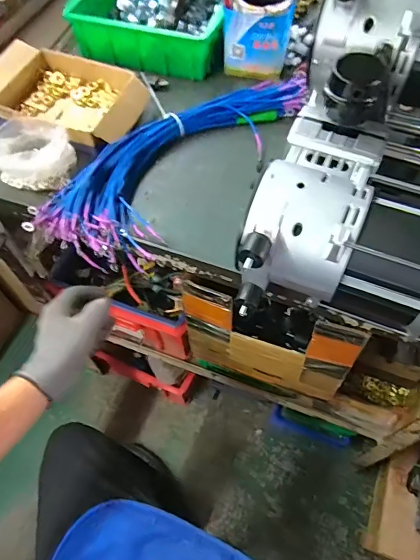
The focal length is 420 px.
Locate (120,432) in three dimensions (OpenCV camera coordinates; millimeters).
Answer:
(-247, 420, 1144)

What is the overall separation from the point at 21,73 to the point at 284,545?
3.733 feet

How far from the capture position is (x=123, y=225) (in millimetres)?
559

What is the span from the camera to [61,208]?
21.73 inches

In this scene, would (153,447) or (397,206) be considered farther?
(153,447)

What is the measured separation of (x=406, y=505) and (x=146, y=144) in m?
0.901

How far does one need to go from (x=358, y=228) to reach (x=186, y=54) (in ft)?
1.546

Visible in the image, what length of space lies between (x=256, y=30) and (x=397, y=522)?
0.988 m

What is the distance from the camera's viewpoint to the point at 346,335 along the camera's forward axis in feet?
1.827

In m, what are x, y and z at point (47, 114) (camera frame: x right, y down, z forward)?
(-0.253, -0.255, 0.682)

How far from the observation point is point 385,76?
0.469 m

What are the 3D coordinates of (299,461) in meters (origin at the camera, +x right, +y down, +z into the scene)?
(0.237, 0.480, 1.091)

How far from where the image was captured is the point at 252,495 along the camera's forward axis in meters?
1.066

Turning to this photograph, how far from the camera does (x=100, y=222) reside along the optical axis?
54.6cm

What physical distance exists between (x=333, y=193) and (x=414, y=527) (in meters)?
0.817

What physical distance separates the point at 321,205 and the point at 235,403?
0.890 meters

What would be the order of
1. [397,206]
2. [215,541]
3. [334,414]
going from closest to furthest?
1. [397,206]
2. [215,541]
3. [334,414]

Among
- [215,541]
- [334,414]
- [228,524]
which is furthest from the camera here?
[228,524]

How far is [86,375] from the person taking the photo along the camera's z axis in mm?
1181

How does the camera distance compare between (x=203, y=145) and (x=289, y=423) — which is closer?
(x=203, y=145)

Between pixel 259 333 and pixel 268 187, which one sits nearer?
pixel 268 187

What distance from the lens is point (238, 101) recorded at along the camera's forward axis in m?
0.657

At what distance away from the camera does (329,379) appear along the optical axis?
0.675 metres
